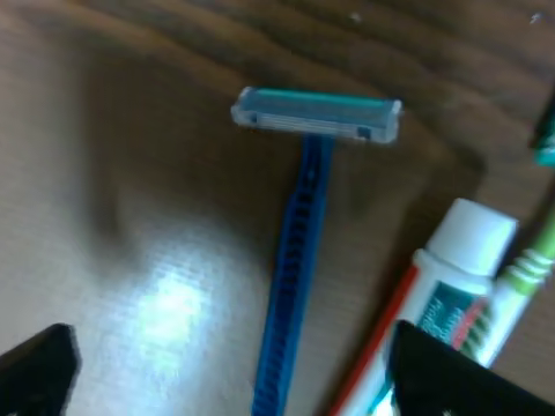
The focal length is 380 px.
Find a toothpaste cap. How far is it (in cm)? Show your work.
Position in the image: (468, 237)
Opposite edges: (457, 268), (486, 207)
Apparent size = sqrt((486 - 457)**2 + (268 - 207)**2) = 68 px
Real size ~ 1.9 cm
Depth = focal length * real size / apparent size = 380 * 1.9 / 68 = 10.6 cm
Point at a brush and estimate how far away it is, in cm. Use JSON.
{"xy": [545, 237], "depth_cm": 11.9}
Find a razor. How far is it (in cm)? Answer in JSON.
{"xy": [306, 231], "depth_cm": 12.2}
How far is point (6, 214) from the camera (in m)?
0.122
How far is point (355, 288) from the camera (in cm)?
12.9
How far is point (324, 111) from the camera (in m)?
0.102
